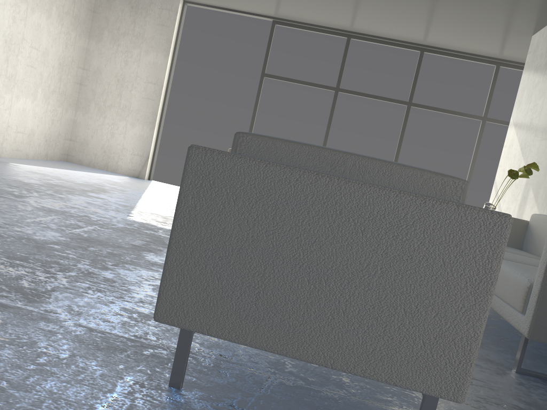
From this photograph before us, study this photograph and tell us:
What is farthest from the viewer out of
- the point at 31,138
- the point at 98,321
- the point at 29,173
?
the point at 31,138

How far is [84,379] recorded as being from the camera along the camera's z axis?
1113 millimetres

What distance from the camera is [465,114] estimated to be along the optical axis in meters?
6.10

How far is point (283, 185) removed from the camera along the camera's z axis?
108cm

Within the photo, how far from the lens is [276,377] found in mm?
1347

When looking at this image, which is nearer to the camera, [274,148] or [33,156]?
[274,148]

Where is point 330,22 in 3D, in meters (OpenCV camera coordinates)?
(0.72, -2.31, 5.99)

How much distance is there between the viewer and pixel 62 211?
10.0 ft

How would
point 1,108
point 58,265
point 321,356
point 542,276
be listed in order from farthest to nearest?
point 1,108, point 58,265, point 542,276, point 321,356

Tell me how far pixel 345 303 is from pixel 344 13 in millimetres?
5177

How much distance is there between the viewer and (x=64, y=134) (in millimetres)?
6521

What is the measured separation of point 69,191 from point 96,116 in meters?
2.96

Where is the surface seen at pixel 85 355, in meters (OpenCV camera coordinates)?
(-0.49, 0.39, 1.23)

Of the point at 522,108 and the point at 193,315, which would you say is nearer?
the point at 193,315

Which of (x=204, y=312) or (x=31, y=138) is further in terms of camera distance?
(x=31, y=138)

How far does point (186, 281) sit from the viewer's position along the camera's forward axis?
113 cm

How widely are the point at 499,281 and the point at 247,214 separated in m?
1.54

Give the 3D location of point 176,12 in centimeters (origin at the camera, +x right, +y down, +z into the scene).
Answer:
(-131, -258, 635)

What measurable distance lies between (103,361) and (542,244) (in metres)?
2.94

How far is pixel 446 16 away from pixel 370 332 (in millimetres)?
4788

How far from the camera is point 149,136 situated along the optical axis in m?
6.50

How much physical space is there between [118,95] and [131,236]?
4.32 meters

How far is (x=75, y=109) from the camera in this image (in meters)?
6.62
